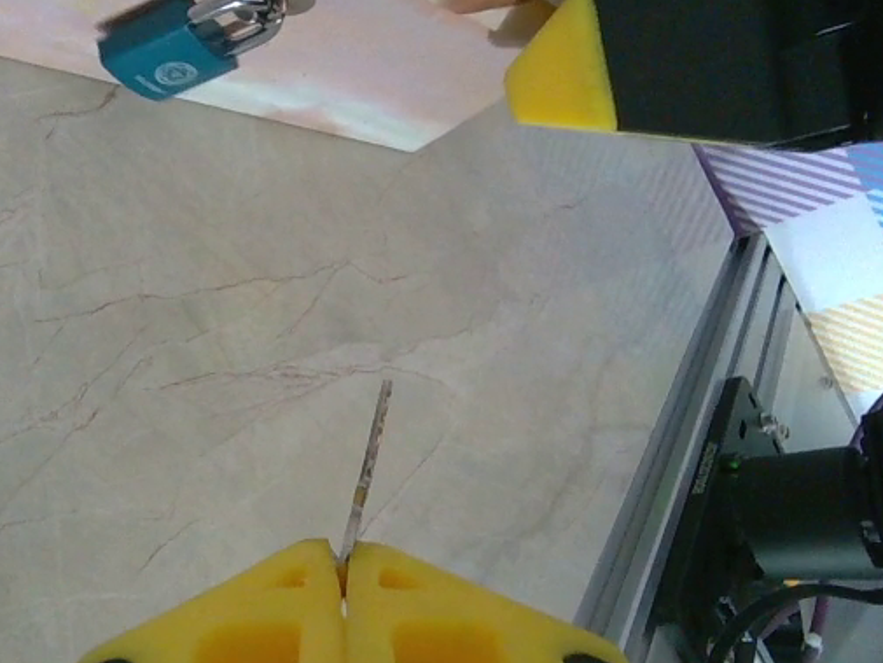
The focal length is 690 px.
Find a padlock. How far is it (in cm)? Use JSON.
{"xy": [168, 46], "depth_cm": 15.8}
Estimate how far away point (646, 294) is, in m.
0.389
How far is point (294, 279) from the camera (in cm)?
21.4
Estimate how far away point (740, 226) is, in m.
0.596
